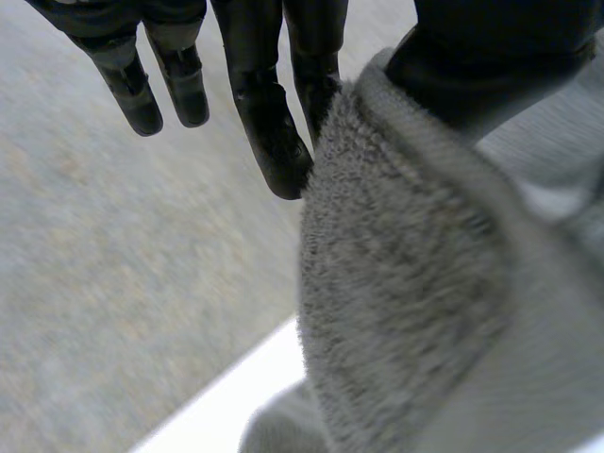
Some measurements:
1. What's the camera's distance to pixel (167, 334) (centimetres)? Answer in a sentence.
From where the picture was taken, pixel (167, 334) is about 58.6 cm away.
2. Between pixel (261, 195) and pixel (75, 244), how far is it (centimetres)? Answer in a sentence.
Measured in 3D, the distance from pixel (75, 244) to pixel (261, 195) is 30.4 cm.
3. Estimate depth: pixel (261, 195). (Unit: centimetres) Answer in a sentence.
The range from the camera to pixel (261, 195) is 67.1 cm.
